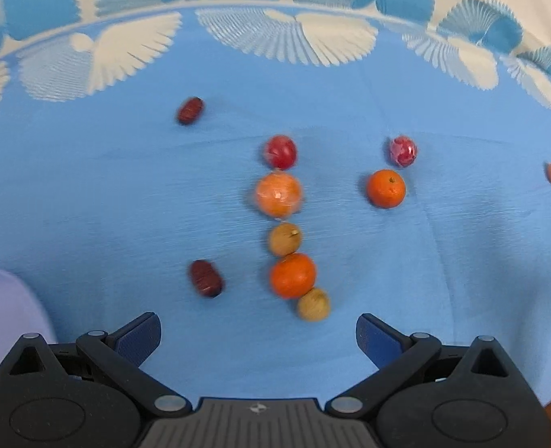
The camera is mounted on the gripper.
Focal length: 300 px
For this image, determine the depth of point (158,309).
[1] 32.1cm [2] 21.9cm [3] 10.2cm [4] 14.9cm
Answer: [2]
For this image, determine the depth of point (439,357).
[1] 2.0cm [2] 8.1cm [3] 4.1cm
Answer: [2]
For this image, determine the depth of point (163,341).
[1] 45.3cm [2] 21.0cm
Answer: [2]
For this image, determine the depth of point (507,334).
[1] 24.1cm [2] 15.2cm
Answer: [1]
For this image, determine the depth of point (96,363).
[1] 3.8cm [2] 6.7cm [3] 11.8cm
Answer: [2]
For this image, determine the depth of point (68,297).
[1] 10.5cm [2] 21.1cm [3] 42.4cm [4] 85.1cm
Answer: [2]
